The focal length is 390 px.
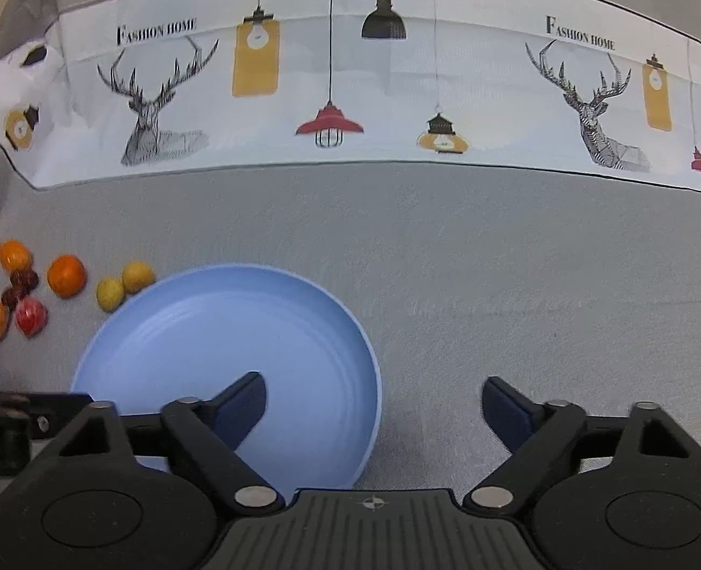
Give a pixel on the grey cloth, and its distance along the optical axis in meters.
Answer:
(486, 260), 0.328 meters

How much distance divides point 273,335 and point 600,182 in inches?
16.99

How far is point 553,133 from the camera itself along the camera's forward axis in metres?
0.47

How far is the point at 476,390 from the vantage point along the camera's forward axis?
247 mm

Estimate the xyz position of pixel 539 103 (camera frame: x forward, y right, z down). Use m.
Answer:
(0.471, 0.257, -0.252)

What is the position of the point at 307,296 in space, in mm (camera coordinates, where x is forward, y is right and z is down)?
(276, -29, 8)

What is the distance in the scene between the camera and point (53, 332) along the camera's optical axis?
0.27m

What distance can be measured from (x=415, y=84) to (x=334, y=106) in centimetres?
10.8

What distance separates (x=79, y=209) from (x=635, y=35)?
83.7 cm

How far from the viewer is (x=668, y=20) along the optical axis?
0.41 meters

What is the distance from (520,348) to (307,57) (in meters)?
0.43

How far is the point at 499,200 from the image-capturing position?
38.8cm

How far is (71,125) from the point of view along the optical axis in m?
0.48

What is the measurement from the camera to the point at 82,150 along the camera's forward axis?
466 millimetres

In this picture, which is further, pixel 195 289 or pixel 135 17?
pixel 135 17

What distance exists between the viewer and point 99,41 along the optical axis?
432 mm

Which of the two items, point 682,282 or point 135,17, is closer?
point 682,282

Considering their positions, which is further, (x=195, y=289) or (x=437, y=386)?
(x=195, y=289)
